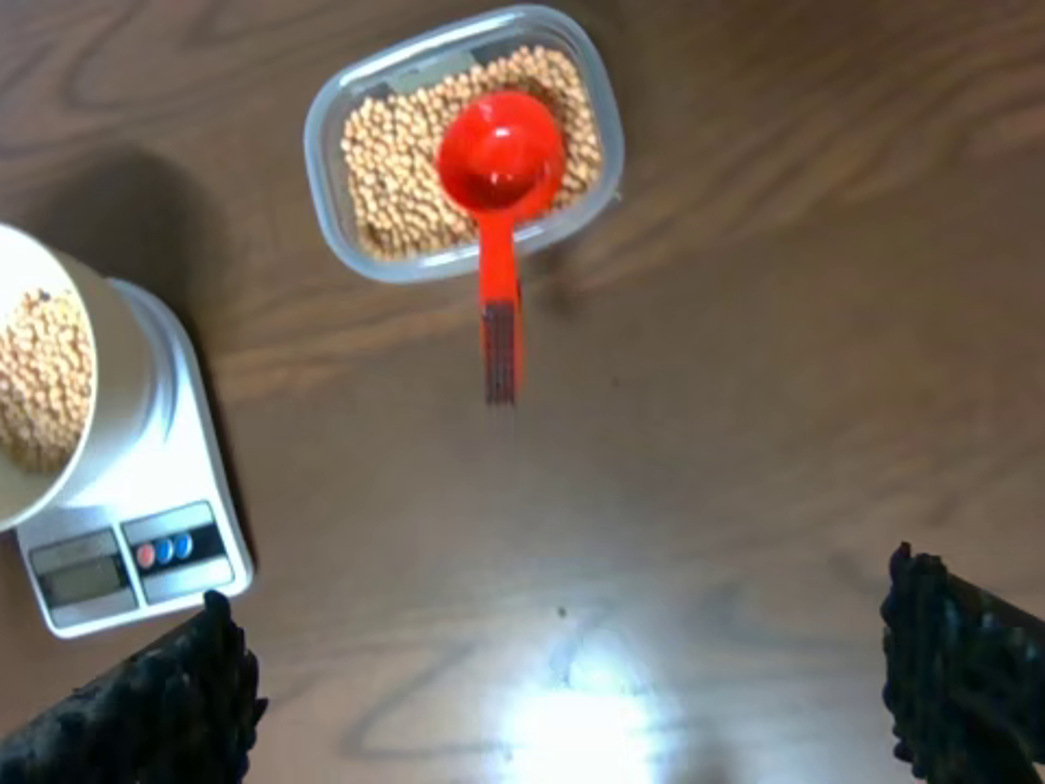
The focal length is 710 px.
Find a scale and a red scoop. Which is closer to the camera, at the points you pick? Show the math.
Scale: at (136, 545), depth: about 44.4 cm
Red scoop: at (501, 142), depth: about 36.0 cm
Depths: 36.0 < 44.4
Closer: red scoop
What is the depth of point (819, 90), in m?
0.385
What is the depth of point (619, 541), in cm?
40.2
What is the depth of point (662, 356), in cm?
39.9
